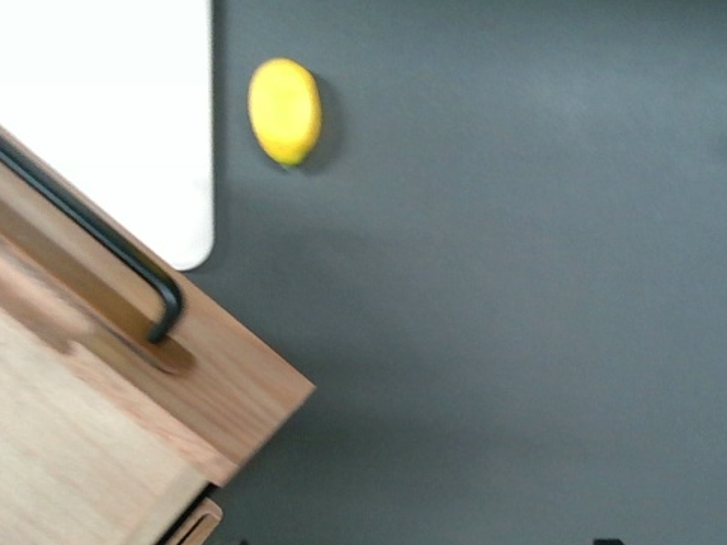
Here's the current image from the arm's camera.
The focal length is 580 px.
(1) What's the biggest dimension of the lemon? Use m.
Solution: 0.083
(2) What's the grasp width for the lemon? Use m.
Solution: 0.058
